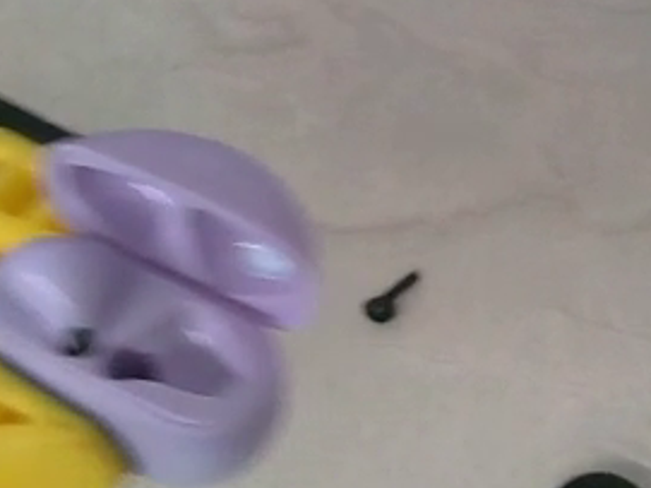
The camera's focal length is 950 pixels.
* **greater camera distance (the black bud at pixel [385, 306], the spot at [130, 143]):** the black bud at pixel [385, 306]
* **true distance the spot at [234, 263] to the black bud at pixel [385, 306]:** 12.9 in
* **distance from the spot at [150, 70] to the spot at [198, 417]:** 20.1 in
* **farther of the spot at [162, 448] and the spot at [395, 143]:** the spot at [395, 143]
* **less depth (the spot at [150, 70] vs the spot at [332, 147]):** the spot at [332, 147]
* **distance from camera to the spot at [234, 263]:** 5.7 in
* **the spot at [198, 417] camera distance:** 5.2 in
